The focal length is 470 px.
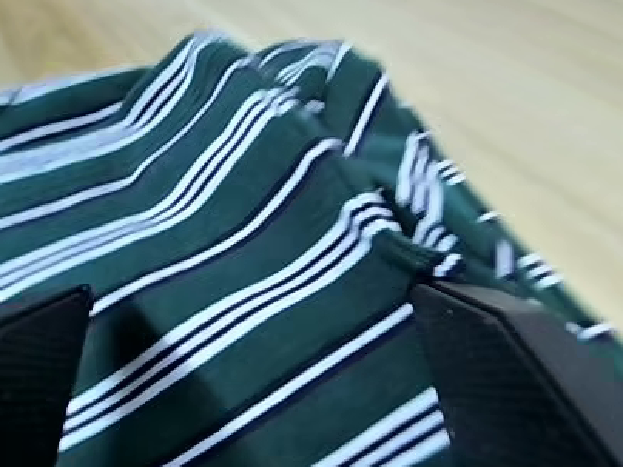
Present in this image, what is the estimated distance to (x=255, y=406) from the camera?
10.0 cm

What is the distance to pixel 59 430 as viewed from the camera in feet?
0.261

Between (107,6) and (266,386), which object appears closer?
(266,386)

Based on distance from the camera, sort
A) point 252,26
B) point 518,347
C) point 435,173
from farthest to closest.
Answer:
1. point 252,26
2. point 435,173
3. point 518,347

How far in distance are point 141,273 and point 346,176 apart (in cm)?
6.0

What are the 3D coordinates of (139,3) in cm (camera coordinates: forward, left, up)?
(22.8, 8.6, 11.5)

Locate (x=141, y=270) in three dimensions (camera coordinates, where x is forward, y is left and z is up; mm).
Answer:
(121, 46, -10)

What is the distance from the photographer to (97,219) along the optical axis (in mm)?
136

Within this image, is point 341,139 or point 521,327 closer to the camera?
point 521,327

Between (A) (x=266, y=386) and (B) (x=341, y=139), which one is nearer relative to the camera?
(A) (x=266, y=386)

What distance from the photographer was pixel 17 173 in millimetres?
146

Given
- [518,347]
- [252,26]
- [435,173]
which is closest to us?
[518,347]

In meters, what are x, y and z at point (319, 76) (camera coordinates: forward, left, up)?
(0.155, -0.003, 0.052)

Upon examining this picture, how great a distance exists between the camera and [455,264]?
0.364ft

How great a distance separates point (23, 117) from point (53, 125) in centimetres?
1.1

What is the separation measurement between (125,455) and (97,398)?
1.5 cm

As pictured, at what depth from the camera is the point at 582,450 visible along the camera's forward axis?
5.6 centimetres

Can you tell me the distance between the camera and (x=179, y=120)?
0.150m

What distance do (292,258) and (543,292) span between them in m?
0.058

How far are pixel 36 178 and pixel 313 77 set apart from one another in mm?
96

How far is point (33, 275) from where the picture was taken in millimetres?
122

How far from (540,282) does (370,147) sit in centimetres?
5.6

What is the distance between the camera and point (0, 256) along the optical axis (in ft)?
0.409
